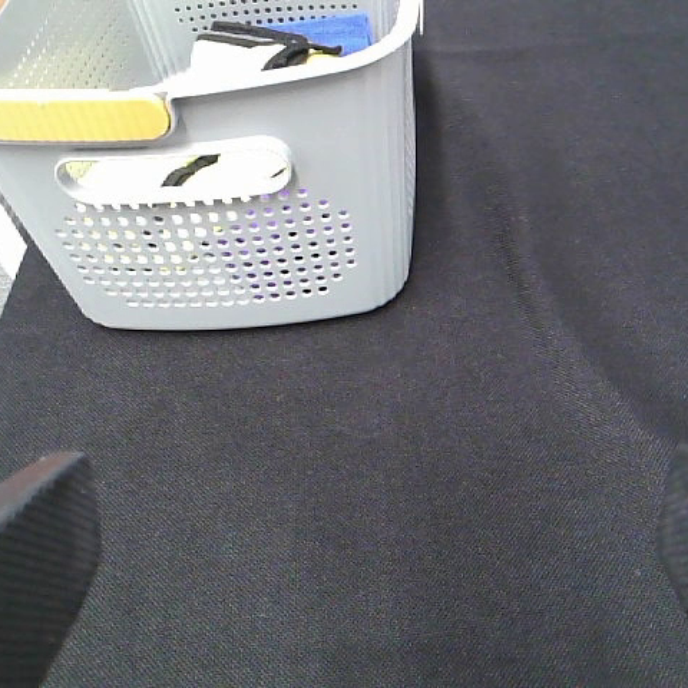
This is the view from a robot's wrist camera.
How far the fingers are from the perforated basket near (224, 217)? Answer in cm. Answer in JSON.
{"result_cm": 25.9}
